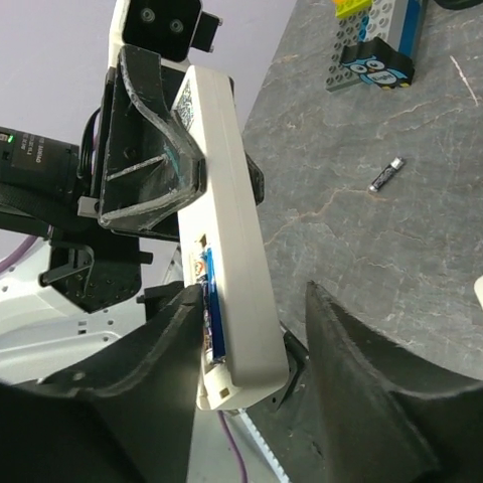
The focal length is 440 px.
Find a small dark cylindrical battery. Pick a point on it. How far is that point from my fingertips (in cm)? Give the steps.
Where the fingertips would meet: at (254, 293), depth ≈ 14.9 cm
Small dark cylindrical battery: at (386, 173), depth ≈ 43.9 cm
Ahead = object depth − fingertip depth = 43.9 − 14.9 = 29.0 cm
Right of the fingertips ≈ 13.1 cm
Down from the fingertips ≈ -8.7 cm
Total distance = √(ahead² + right² + down²) = √(29.0² + 13.1² + (-8.7)²) = 33.0 cm
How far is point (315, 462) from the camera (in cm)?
42.8
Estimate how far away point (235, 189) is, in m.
0.166
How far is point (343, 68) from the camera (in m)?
0.534
